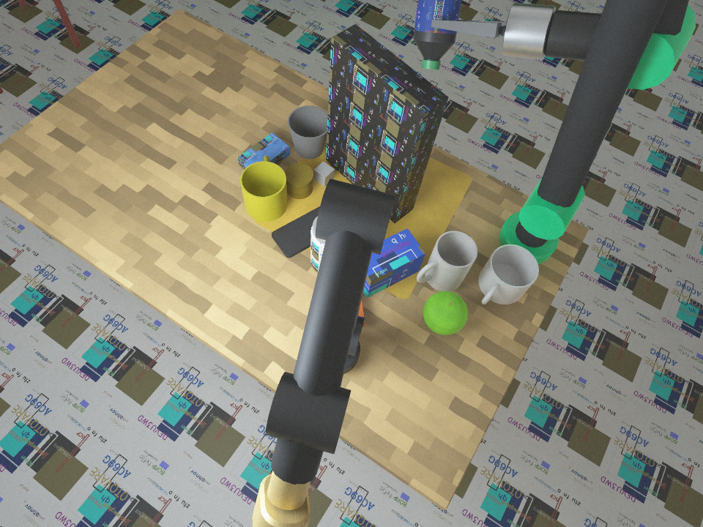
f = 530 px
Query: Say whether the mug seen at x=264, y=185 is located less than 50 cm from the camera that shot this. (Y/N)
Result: N
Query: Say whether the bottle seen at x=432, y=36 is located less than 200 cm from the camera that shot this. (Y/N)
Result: Y
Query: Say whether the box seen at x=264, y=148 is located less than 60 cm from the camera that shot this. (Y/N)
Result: N
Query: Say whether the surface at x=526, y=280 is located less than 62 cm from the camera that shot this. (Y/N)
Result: N
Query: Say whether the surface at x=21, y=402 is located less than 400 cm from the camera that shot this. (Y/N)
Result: Y
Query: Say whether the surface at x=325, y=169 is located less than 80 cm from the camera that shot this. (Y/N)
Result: N
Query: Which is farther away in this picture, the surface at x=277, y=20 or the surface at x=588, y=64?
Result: the surface at x=277, y=20
